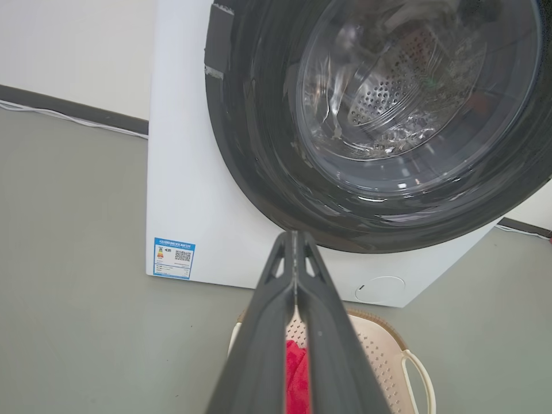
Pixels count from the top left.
range the spot at (363, 188) to the spot at (405, 287) (m):
0.312
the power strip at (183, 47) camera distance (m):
no power strip visible
real distance the spot at (531, 288) to the spot at (401, 33) (m):
0.969
basket (x, y):
(380, 351)
